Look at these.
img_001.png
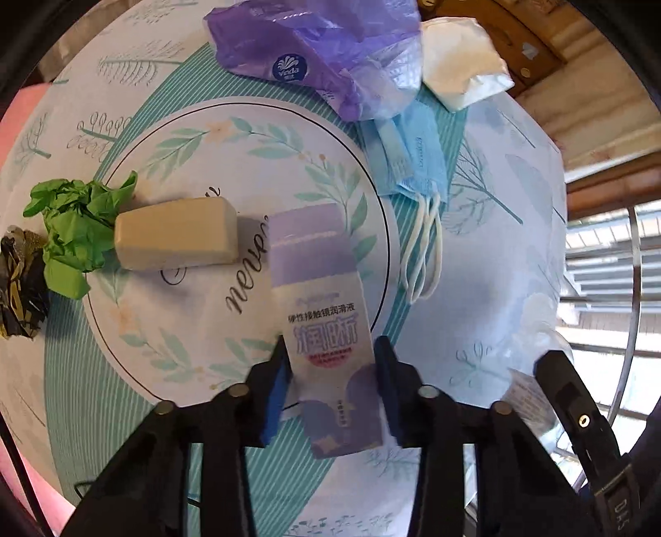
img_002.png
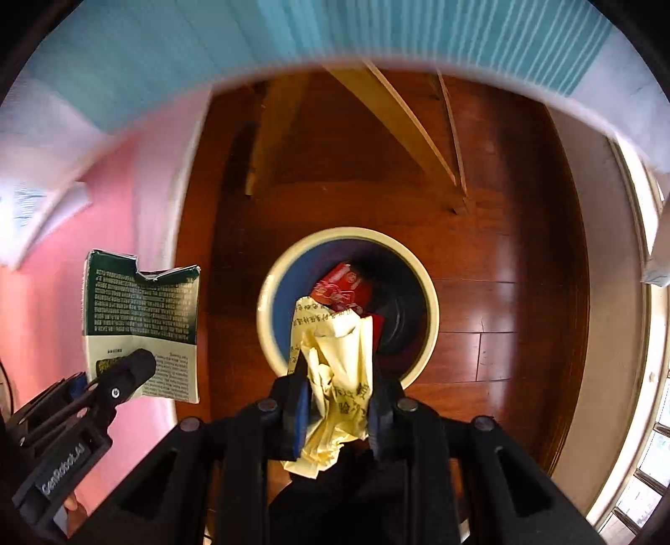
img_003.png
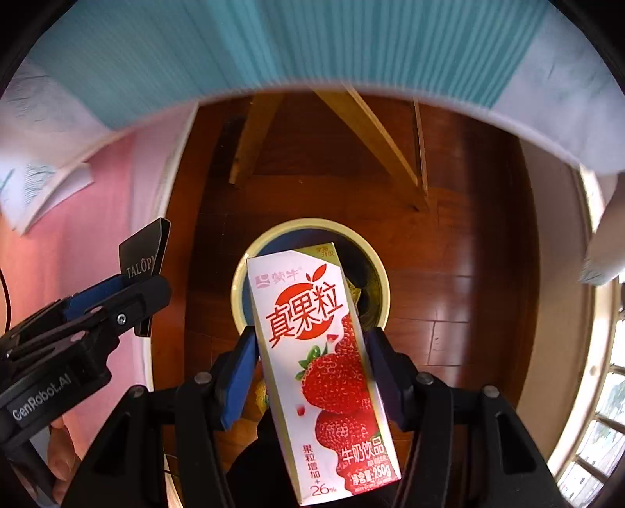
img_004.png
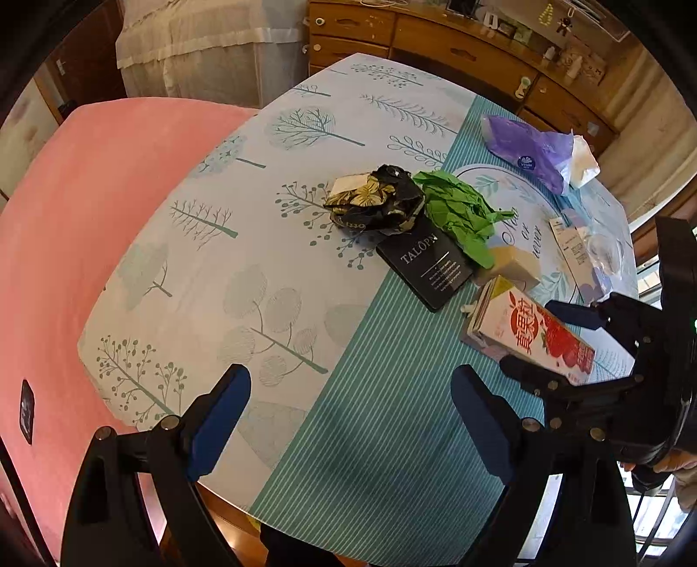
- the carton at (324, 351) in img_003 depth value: 10 cm
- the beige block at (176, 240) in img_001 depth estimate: 9 cm
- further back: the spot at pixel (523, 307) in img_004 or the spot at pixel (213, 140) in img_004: The spot at pixel (213, 140) in img_004
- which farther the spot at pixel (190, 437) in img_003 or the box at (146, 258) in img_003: The box at (146, 258) in img_003
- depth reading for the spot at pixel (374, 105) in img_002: 23 cm
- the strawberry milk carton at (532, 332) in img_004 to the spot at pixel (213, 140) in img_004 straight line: 60 cm
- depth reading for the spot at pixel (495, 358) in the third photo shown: 51 cm
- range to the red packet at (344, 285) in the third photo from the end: 48 cm
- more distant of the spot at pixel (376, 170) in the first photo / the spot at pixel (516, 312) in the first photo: The spot at pixel (516, 312) in the first photo
